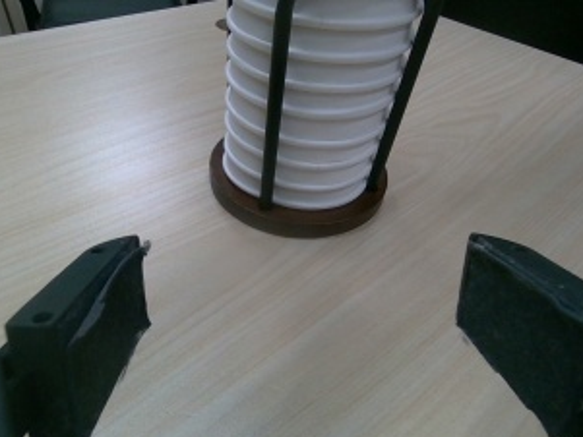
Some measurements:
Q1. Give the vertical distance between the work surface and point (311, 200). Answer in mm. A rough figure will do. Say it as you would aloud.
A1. nineteen millimetres

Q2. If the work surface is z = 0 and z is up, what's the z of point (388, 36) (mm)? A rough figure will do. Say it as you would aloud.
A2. one hundred millimetres

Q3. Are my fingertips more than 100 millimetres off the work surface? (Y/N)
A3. N

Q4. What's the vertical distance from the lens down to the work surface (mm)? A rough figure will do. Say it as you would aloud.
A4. one hundred fifty-nine millimetres

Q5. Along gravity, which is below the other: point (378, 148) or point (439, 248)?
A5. point (439, 248)

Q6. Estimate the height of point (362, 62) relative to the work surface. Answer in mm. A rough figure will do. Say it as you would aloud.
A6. ninety-two millimetres

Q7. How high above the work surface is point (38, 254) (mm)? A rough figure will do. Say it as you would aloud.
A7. zero millimetres

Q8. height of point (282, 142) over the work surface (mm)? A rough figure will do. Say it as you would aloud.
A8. fifty-three millimetres

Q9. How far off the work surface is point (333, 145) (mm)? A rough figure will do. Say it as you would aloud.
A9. fifty-three millimetres

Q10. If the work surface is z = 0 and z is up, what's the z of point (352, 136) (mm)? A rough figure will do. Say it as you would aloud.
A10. fifty-six millimetres

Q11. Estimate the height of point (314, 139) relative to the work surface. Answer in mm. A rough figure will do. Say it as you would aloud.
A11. fifty-six millimetres

